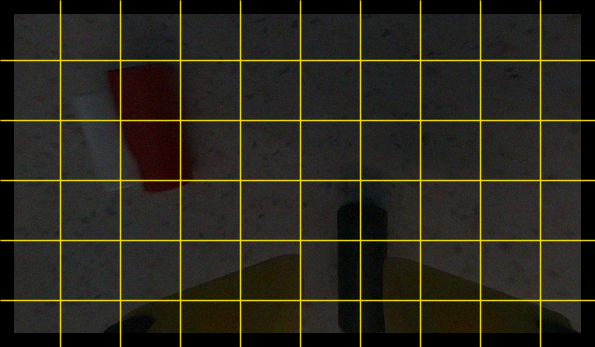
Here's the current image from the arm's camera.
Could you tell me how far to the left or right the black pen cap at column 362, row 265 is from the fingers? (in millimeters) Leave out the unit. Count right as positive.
6
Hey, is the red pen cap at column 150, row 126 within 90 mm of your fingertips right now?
Yes
